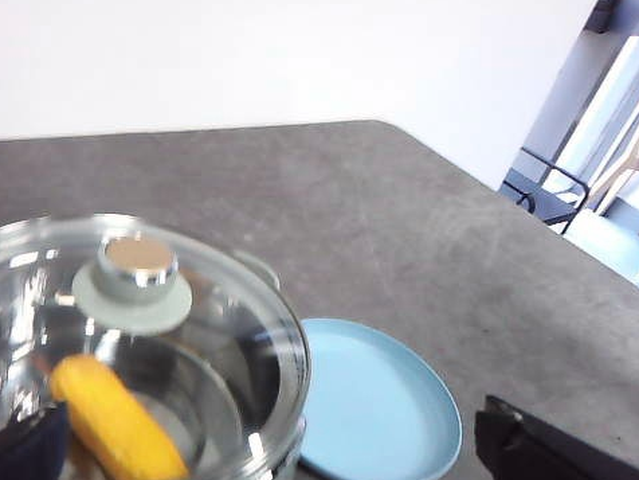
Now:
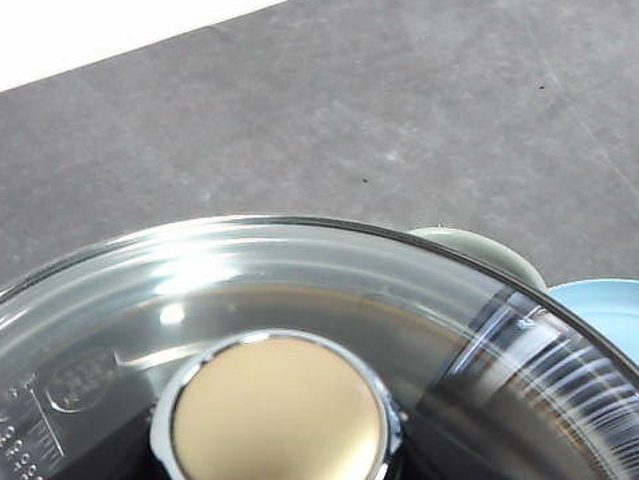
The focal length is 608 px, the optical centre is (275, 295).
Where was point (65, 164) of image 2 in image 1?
[29, 195]
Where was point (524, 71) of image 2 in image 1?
[346, 209]
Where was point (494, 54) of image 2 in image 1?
[331, 194]
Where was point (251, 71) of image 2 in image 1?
[169, 168]
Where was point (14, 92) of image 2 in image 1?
out of view
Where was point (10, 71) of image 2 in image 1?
out of view
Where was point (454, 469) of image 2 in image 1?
on the gripper
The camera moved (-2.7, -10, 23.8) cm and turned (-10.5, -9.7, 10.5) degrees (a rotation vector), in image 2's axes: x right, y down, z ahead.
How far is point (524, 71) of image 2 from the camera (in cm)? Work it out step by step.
In image 1: (346, 209)
Lens distortion: small
Without the rotation = (346, 209) rotated by (10.5, 9.7, -10.5) degrees = (430, 64)
Parallax in x = 430 - 524 = -94 px
Pixels from centre = 430 - 275 = 155 px
Depth = (focal length · move right - pixels from centre · move ahead) / parallax = (608 · (-2.7) - 155 · 23.8) / (-94) = (-1641.6 - 3689) / (-94) = -5330.6 / (-94) = 56.7 cm
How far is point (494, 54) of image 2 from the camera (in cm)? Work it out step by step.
In image 1: (331, 194)
Lens distortion: small
Without the rotation = (331, 194) rotated by (10.5, 9.7, -10.5) degrees = (411, 51)
Parallax in x = 411 - 494 = -83 px
Pixels from centre = 411 - 275 = 136 px
Depth = (focal length · move right - pixels from centre · move ahead) / parallax = (608 · (-2.7) - 136 · 23.8) / (-83) = (-1641.6 - 3236.8) / (-83) = -4878.4 / (-83) = 58.8 cm
